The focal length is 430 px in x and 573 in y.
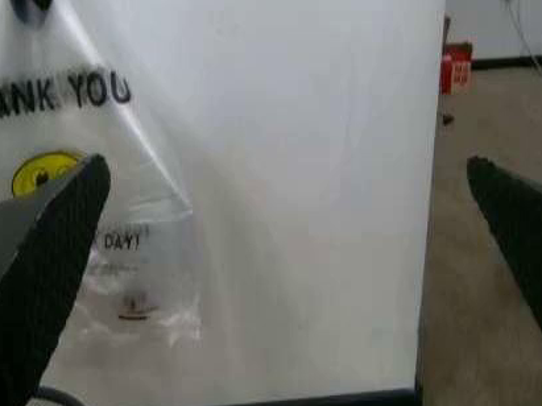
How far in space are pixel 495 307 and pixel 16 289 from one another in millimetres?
1050

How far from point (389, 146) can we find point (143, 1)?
1.147 feet

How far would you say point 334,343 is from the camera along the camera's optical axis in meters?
0.670

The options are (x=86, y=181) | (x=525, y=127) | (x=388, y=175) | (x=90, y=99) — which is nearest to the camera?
(x=86, y=181)

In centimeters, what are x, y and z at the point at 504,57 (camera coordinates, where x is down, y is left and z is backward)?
(-65.1, -138.1, -258.4)

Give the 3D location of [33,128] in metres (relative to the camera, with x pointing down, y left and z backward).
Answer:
(-0.067, 0.288, -0.496)

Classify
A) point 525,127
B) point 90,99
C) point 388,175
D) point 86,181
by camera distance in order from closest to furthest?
point 86,181
point 90,99
point 388,175
point 525,127

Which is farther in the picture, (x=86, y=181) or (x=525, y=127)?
(x=525, y=127)

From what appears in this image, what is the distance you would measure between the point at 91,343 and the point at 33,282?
0.506m

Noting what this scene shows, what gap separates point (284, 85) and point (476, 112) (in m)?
1.748

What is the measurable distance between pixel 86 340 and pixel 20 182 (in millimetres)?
170

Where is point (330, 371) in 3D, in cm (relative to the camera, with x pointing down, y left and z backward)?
(19.4, -9.0, -68.4)

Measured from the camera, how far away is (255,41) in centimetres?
52.5

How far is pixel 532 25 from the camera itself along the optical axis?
2.554 m

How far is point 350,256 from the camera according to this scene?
0.629 m

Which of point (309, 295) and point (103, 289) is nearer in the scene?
point (103, 289)

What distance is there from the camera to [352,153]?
0.584 meters

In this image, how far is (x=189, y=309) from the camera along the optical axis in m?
0.518

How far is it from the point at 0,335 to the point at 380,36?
0.535 m

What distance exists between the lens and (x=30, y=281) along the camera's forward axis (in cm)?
8.0

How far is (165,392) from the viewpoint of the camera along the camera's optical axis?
66.4 centimetres

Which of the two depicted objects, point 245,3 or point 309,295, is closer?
point 245,3

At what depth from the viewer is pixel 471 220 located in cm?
125.2
